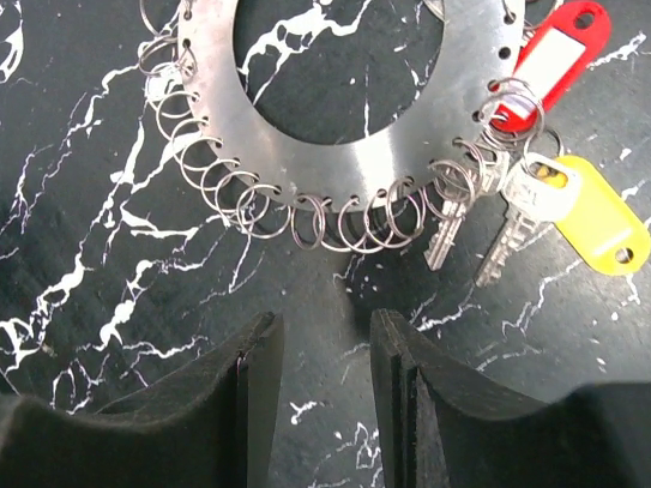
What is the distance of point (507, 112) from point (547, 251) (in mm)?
54

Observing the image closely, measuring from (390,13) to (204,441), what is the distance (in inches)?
6.92

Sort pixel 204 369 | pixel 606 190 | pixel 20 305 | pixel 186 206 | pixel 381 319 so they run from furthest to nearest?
pixel 20 305 > pixel 186 206 > pixel 606 190 > pixel 381 319 > pixel 204 369

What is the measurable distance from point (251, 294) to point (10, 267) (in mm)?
143

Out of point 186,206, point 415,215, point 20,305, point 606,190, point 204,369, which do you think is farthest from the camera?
point 20,305

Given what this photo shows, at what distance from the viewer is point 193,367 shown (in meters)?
0.095

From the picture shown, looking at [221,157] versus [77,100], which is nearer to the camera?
[221,157]

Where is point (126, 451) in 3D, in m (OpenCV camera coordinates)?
(-0.018, 0.018, 0.041)

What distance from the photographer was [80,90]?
9.06 inches

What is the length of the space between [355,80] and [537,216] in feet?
0.289

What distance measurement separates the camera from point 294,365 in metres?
0.210

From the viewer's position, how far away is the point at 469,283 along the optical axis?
0.185m

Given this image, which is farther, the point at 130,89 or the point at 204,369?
the point at 130,89

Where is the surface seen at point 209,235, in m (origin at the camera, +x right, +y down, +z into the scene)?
(-0.053, -0.004, 0.217)

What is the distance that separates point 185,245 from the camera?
0.725 feet

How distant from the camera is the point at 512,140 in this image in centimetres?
17.4

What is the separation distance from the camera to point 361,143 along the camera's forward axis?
188mm

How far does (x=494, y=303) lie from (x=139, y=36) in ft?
0.638

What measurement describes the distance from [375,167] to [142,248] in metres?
0.120

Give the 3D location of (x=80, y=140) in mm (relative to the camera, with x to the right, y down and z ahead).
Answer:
(-119, -50, 233)

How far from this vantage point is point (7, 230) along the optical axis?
25.3 centimetres

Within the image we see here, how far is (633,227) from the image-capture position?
0.529 feet

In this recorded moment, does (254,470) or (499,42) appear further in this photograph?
(499,42)
